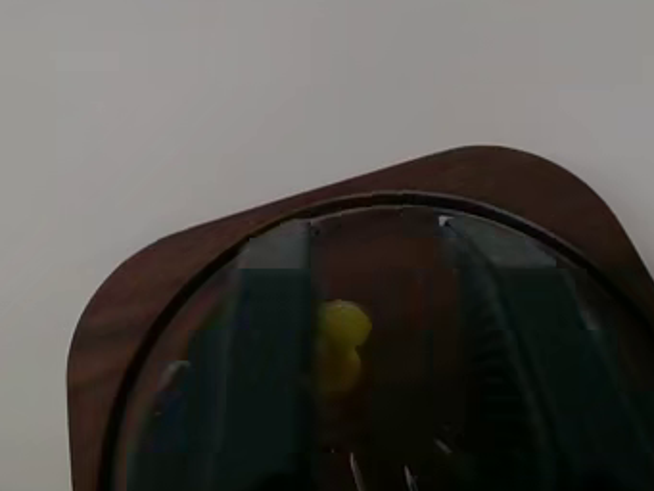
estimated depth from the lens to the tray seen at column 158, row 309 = 13.1 cm
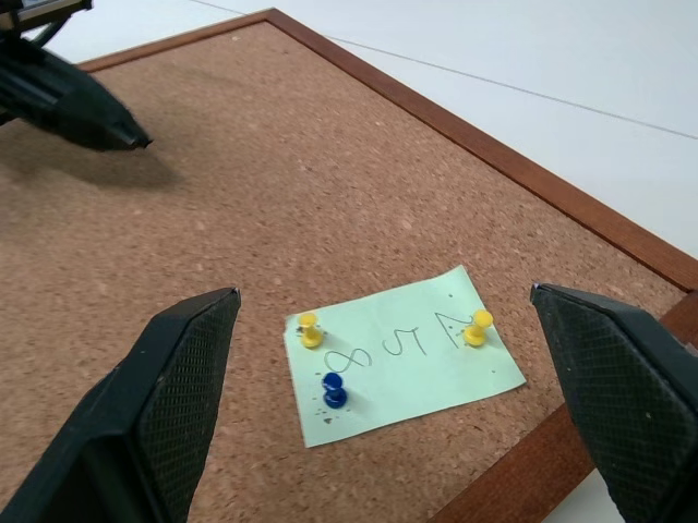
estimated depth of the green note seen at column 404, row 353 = 15.3 cm
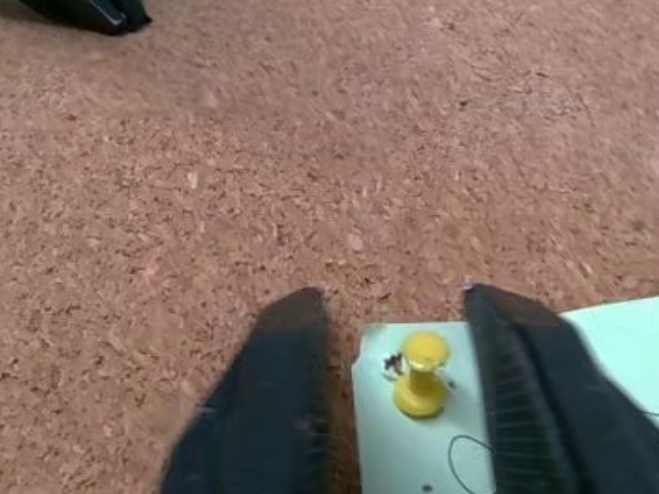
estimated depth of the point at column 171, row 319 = 10.8 cm
